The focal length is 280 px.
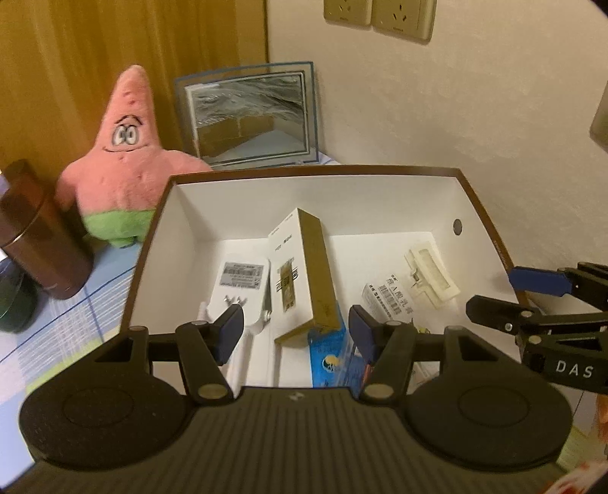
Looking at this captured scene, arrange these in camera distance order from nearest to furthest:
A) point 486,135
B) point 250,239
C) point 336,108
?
1. point 486,135
2. point 250,239
3. point 336,108

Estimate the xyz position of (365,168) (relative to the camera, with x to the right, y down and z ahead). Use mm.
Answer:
(77, -79, 297)

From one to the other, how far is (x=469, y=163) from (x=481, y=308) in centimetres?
23.5

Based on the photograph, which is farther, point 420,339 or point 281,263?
point 281,263

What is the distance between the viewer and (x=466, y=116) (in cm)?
27.2

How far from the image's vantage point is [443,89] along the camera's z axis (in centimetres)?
27.5

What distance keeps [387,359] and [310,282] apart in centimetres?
18.7

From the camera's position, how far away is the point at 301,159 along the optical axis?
46.5cm

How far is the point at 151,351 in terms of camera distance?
0.083 m

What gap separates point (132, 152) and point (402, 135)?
14.47 inches

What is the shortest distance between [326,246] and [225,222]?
13.5 cm

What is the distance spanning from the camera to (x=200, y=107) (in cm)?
38.8

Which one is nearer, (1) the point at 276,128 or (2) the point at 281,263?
(2) the point at 281,263

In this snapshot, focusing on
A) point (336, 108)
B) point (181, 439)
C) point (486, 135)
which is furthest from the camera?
point (336, 108)

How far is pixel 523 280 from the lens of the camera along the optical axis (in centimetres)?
16.8

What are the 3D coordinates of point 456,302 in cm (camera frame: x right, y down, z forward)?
(20.5, 7.8, 31.2)

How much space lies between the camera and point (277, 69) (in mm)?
383

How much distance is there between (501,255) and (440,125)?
0.185 metres

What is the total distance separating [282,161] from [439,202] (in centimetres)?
26.0

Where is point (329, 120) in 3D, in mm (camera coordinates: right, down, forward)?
(59, -209, 456)

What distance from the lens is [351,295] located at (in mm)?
328

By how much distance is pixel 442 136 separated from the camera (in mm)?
316

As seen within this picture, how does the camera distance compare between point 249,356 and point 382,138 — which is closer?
point 249,356
